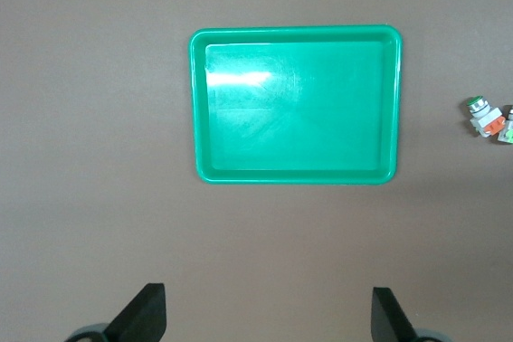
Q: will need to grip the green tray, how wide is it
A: Around 13.2 inches
